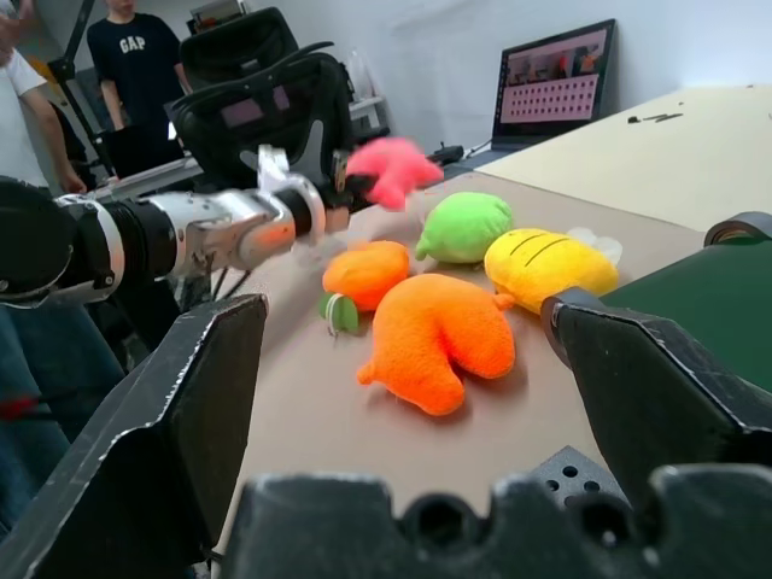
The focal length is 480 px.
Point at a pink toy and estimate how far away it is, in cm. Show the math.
Position in the image: (395, 162)
Edge pixels: (368, 143), (411, 192)
Size in pixels = √((411 − 368)² + (192 − 143)²) = 65 px
Physical size ≈ 7.0 cm
Distance = focal length × physical size ÷ size in pixels = 480 × 7.0 ÷ 65 = 51.7 cm
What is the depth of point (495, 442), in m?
0.25
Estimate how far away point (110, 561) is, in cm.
5.3
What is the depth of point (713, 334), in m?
0.19
